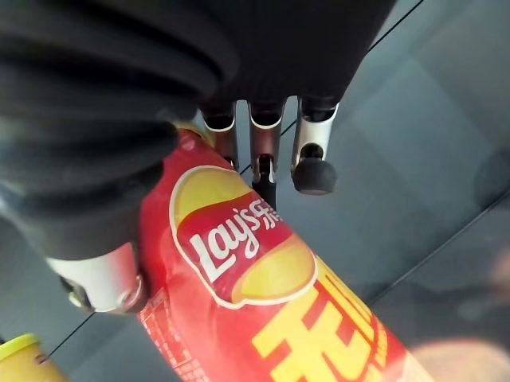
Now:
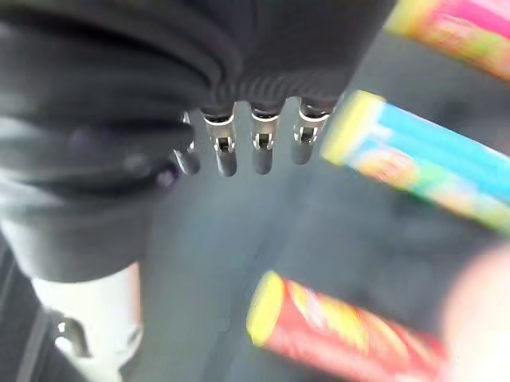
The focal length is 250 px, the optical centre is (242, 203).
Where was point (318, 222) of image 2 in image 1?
[355, 165]
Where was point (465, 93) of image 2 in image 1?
out of view
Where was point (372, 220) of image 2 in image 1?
[443, 198]
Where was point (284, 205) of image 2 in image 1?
hidden
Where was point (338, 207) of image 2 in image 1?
[399, 154]
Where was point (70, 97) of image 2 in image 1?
on the gripper
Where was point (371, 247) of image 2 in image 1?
[419, 240]
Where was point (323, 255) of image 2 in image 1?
[338, 219]
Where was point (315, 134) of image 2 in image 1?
moved
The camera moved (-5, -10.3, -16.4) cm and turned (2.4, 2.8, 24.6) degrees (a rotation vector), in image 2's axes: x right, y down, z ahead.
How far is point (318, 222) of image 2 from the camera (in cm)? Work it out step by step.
Same point in image 1: (355, 165)
Lens distortion: small
With the camera's turn undone = (355, 165) rotated by (-2.4, -2.8, -24.6) degrees = (317, 136)
Disparity in y = 136 - 222 = -86 px
Pixels from centre = 136 - 203 = -67 px
Depth = (focal length * move down - pixels from centre * move ahead) / disparity = (250 * (-10.3) - (-67) * (-16.4)) / (-86) = (-2575 - 1098.8) / (-86) = -3673.8 / (-86) = 42.7 cm
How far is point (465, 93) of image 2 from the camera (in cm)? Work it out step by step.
Same point in image 1: out of view, so can't triangulate
Depth by eye ~ 38.8 cm
